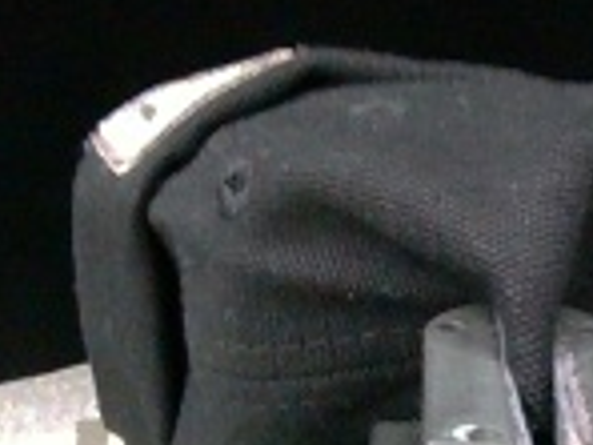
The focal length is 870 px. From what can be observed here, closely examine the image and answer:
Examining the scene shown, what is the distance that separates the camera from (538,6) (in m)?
1.132

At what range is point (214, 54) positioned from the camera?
3.625 ft

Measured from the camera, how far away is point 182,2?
3.485 feet

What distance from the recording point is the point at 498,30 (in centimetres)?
114.3

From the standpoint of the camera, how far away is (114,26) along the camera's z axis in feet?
3.502

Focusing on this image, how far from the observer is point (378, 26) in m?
1.116

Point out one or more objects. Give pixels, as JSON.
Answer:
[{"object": "cap", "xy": [382, 290]}]

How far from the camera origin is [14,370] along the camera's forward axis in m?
1.334
